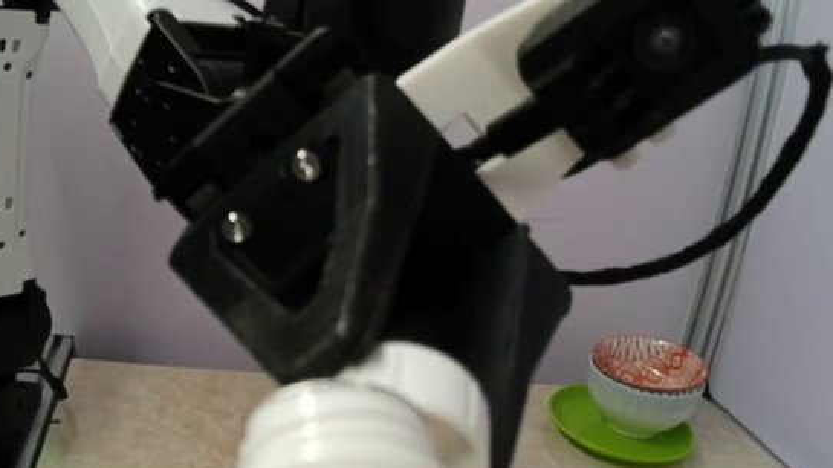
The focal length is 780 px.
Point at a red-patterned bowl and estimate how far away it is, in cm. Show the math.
Location: (641, 363)
Edges: (591, 352), (707, 375)
Size in pixels = sqrt((707 - 591)^2 + (375 - 352)^2) = 118 px
Real size: about 11.9 cm
Depth = focal length * real size / size in pixels = 780 * 11.9 / 118 = 78.7 cm
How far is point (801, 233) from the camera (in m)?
0.772
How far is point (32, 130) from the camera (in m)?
0.734
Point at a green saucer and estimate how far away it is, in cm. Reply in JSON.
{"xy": [576, 416], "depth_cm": 76.1}
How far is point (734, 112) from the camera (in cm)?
85.1
